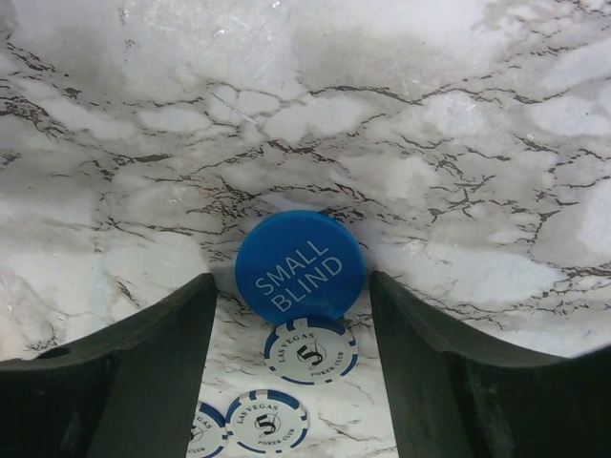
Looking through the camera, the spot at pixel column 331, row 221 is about 13.8 cm away.
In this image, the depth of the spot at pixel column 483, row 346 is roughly 7.4 cm.
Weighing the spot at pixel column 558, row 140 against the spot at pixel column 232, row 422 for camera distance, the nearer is the spot at pixel column 558, row 140.
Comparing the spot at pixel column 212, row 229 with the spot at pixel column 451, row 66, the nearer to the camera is the spot at pixel column 451, row 66.
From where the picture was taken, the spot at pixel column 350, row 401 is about 17.6 cm away.
